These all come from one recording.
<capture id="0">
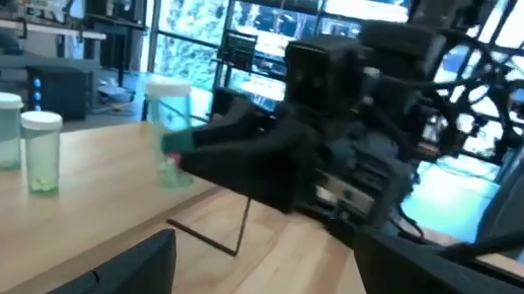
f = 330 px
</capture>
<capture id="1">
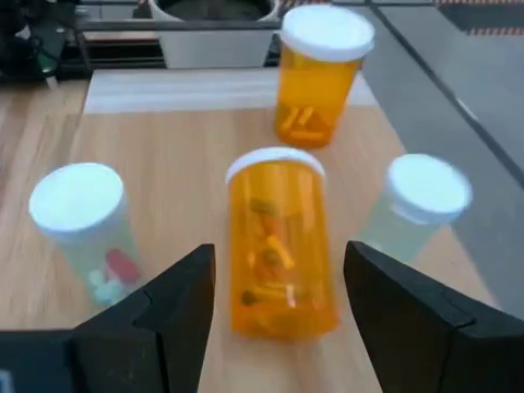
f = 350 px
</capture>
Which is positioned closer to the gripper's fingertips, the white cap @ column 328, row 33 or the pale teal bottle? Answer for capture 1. The pale teal bottle
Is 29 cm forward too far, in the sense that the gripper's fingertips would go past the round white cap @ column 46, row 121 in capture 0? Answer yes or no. Yes
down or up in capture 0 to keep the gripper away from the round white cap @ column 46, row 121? Down
